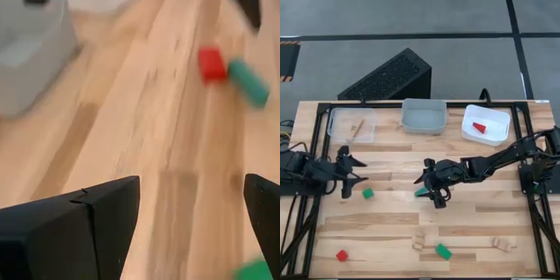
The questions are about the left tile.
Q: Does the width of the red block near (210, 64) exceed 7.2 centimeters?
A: no
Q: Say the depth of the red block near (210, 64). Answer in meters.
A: Estimated at 0.338 meters.
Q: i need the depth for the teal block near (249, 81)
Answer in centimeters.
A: The depth is 29.9 centimeters.
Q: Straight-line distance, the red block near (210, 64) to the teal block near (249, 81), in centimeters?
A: My estimate is 6.4 centimeters.
